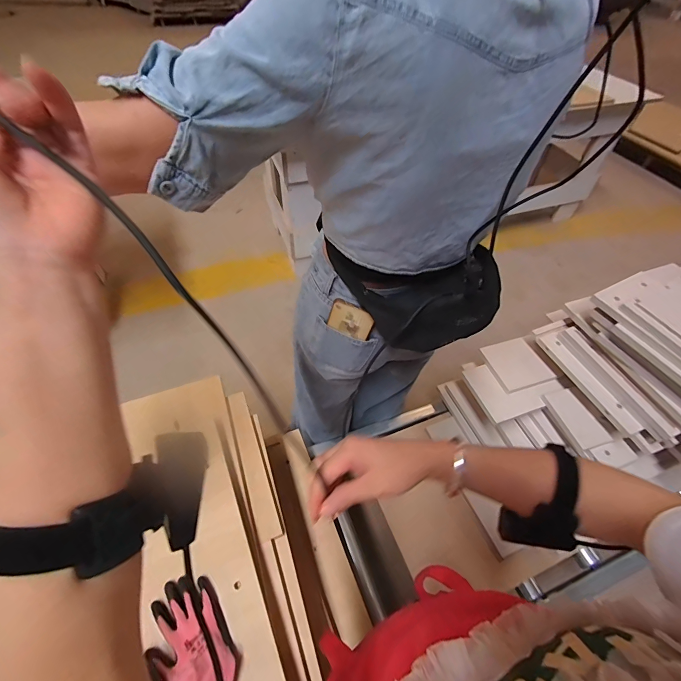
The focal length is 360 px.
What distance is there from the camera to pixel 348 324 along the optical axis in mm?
646

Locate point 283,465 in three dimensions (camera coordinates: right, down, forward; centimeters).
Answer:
(-15.0, 33.1, 96.6)

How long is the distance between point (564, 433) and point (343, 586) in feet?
2.144

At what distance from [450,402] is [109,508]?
107.6 cm

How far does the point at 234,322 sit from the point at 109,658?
5.296ft

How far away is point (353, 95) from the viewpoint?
325mm

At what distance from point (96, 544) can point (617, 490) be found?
389 millimetres

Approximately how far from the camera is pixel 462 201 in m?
0.447

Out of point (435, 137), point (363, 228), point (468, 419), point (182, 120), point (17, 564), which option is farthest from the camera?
point (468, 419)

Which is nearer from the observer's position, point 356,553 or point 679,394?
point 679,394

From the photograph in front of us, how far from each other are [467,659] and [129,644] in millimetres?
215

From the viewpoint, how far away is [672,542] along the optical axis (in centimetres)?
25.7

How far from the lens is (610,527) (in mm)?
318

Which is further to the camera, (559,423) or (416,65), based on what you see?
(559,423)

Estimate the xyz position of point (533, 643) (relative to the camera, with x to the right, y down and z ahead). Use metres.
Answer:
(0.137, 0.216, 0.259)

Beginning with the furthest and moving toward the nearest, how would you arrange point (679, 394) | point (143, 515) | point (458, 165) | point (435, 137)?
point (679, 394) → point (458, 165) → point (435, 137) → point (143, 515)

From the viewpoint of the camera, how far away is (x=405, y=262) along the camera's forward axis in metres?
0.513

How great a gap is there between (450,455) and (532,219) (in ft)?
8.838

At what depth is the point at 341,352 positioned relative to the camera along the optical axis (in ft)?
2.314

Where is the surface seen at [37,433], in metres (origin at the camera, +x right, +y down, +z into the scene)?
(-0.145, 0.044, 0.174)

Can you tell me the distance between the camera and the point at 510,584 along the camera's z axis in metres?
0.916

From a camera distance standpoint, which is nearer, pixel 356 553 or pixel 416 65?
pixel 416 65

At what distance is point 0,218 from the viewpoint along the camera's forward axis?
0.573ft
